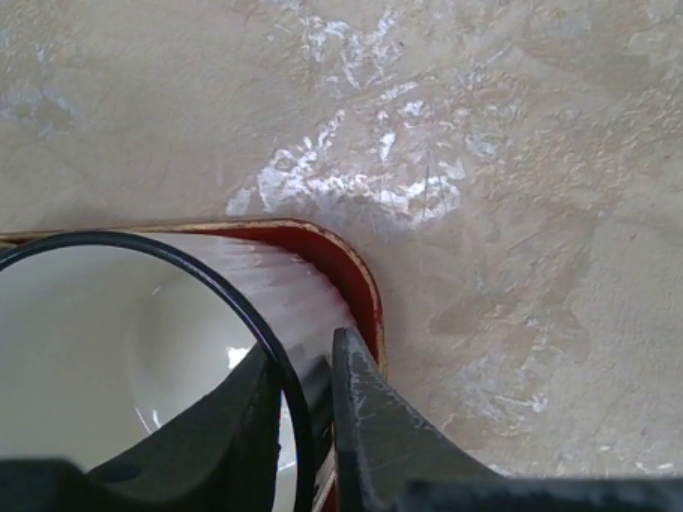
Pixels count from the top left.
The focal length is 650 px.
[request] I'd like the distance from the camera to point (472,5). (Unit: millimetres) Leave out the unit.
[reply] 194
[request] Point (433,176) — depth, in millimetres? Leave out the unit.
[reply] 204
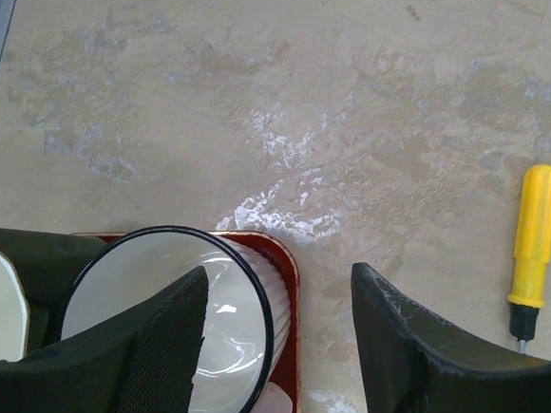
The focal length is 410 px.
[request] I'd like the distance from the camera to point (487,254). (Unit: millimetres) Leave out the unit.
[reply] 237
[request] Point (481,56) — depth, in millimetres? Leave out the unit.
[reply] 247
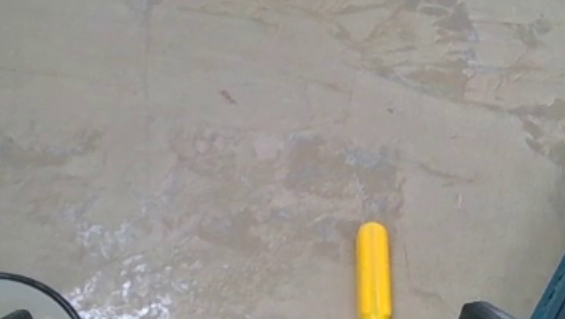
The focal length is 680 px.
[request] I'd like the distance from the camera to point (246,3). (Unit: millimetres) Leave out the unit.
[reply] 480
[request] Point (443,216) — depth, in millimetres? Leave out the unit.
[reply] 407
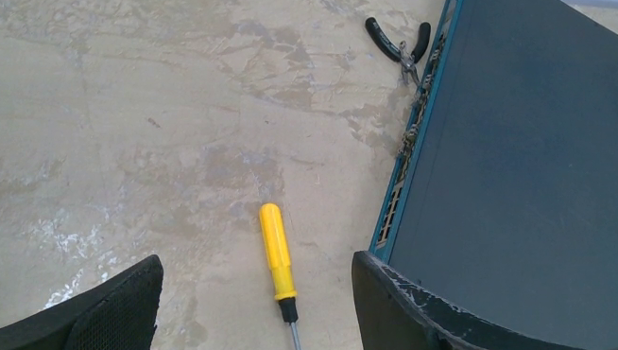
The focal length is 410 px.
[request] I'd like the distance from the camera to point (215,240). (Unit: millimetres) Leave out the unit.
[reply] 336
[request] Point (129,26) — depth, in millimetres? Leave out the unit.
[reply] 384
